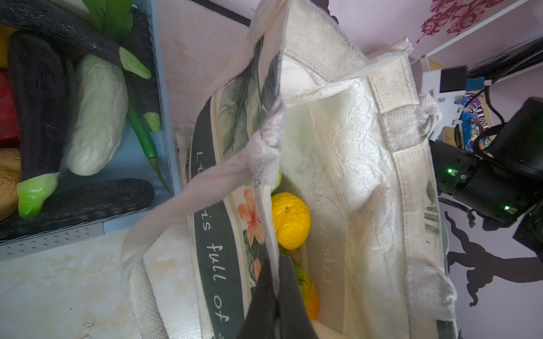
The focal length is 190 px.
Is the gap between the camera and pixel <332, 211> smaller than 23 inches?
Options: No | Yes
Yes
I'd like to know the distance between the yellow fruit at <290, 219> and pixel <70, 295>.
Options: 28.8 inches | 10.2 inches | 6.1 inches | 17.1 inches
10.2 inches
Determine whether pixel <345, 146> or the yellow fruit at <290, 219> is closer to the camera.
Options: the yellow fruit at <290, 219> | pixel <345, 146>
pixel <345, 146>
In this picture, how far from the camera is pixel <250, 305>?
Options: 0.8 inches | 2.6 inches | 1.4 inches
2.6 inches
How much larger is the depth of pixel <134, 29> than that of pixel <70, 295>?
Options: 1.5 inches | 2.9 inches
1.5 inches
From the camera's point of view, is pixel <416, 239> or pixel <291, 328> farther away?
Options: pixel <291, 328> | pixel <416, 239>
pixel <416, 239>
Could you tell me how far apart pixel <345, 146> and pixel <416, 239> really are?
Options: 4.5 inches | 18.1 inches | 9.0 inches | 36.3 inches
4.5 inches
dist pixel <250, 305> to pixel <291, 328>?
0.6 inches
